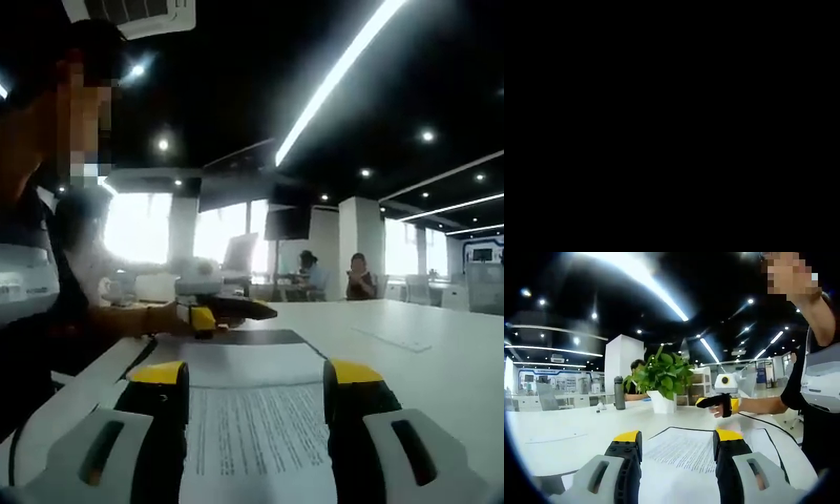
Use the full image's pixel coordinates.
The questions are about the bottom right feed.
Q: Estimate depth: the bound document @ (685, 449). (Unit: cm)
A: About 22 centimetres
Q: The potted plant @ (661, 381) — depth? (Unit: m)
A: About 0.50 metres
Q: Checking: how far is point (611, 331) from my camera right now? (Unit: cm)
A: About 304 centimetres
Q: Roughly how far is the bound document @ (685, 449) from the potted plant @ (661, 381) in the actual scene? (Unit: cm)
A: About 34 centimetres
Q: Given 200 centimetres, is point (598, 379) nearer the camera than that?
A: No
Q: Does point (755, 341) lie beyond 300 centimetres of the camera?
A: Yes
